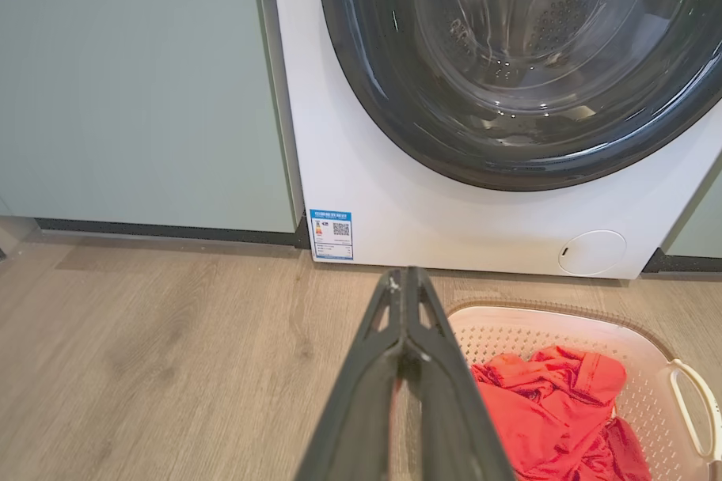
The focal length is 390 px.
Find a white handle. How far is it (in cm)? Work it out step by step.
Position in the image: (713, 454)
Opposite edges: (680, 361), (719, 459)
Apparent size = √((719 - 680)² + (459 - 361)²) = 105 px
Actual size ≈ 10.1 cm
Distance = focal length × actual size / apparent size = 390 × 10.1 / 105 = 37.5 cm
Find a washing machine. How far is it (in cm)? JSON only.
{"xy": [523, 89], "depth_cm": 50.0}
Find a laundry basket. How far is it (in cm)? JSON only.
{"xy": [499, 327], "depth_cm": 52.4}
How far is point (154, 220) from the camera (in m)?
0.66
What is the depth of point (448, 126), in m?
0.50
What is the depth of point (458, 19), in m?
0.46
